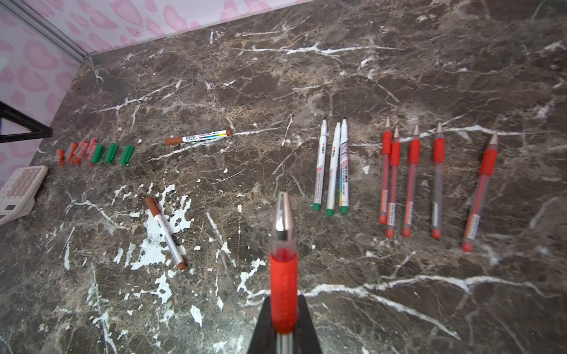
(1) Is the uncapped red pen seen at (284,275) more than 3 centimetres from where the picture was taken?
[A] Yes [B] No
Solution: [A]
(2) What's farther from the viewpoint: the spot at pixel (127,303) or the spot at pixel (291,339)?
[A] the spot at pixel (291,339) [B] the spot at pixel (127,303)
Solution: [B]
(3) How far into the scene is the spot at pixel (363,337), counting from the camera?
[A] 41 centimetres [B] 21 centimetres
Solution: [B]
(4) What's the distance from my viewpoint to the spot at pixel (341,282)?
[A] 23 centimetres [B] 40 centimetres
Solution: [A]
